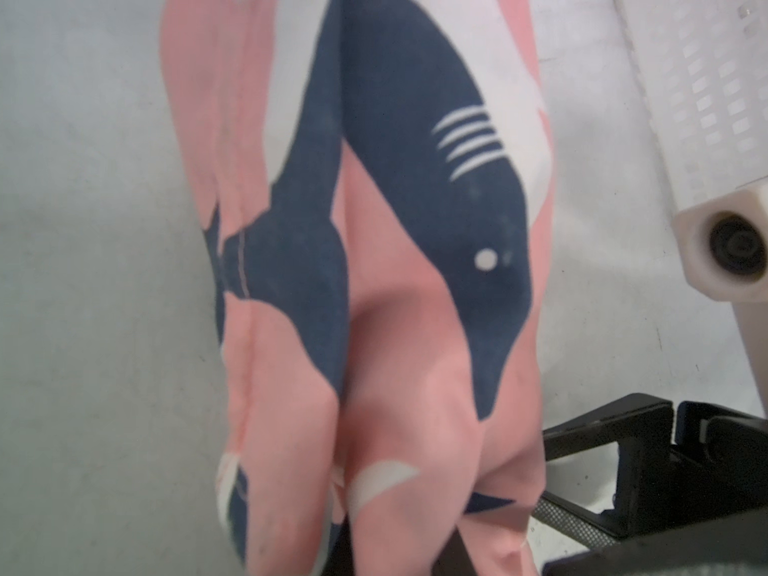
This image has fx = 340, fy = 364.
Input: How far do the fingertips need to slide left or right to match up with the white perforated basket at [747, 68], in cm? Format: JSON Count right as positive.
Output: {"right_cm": 21.4}
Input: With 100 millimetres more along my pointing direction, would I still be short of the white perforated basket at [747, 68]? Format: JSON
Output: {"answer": true}
